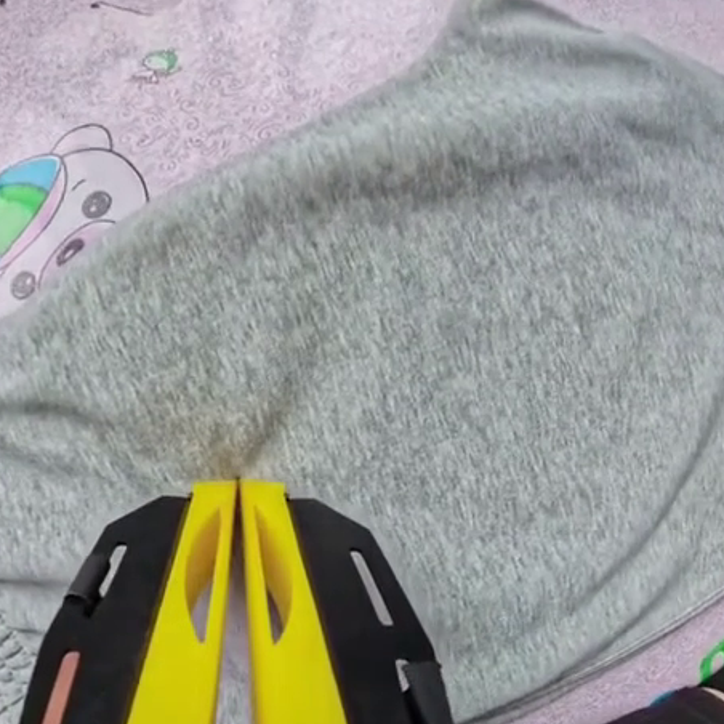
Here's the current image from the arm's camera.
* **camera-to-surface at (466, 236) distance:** 20.3 centimetres.
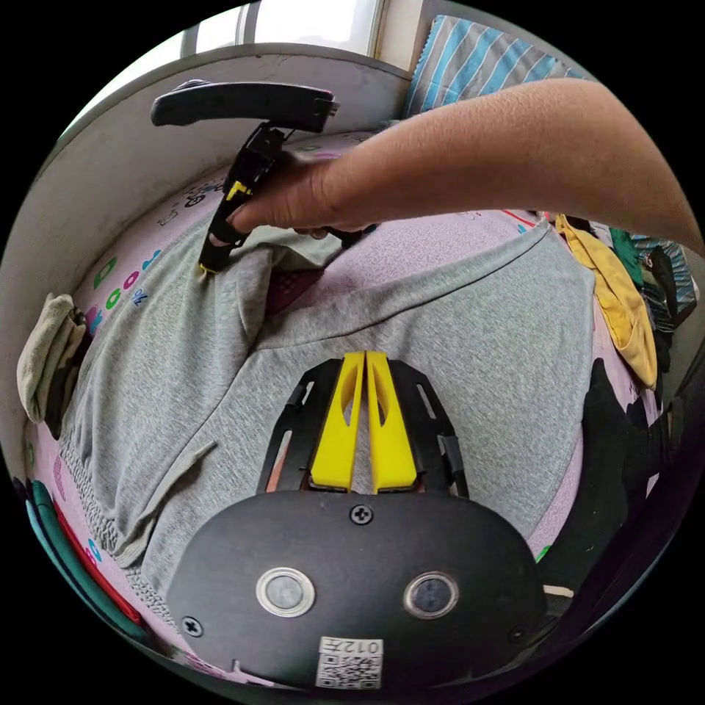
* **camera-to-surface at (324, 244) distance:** 24.3 centimetres.
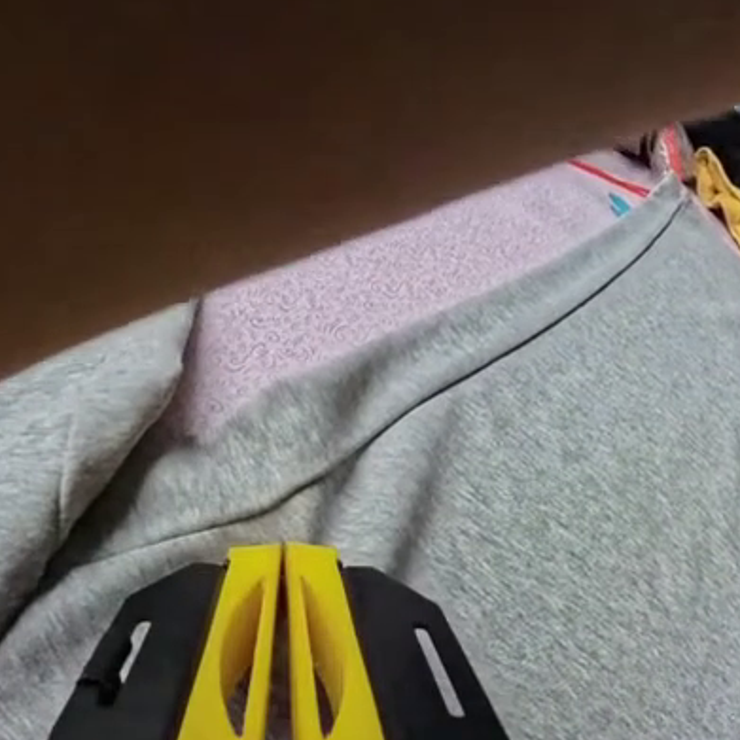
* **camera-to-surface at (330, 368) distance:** 23.9 centimetres.
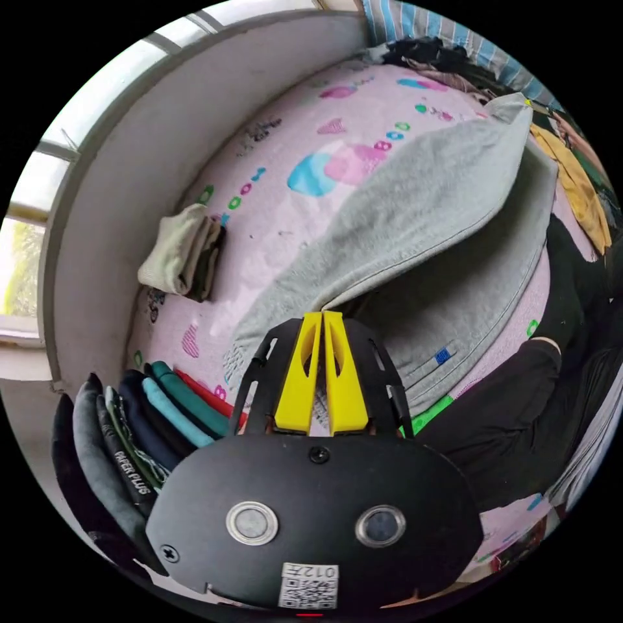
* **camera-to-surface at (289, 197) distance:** 37.0 centimetres.
